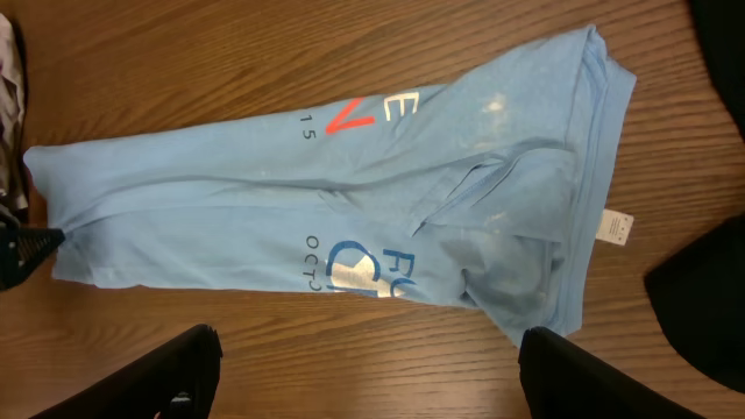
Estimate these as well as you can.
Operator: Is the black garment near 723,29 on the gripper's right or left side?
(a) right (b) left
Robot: (a) right
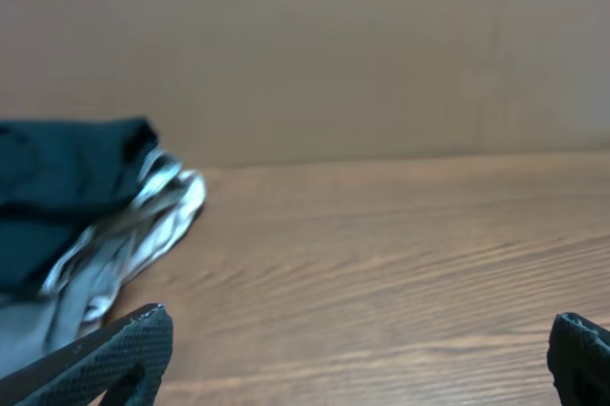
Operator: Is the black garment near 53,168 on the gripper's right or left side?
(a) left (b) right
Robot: (a) left
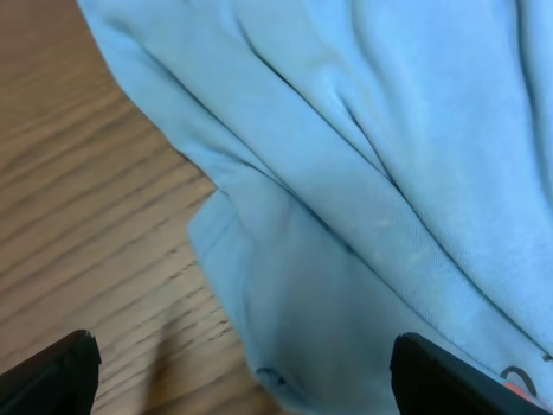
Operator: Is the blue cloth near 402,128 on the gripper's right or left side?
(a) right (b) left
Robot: (a) right
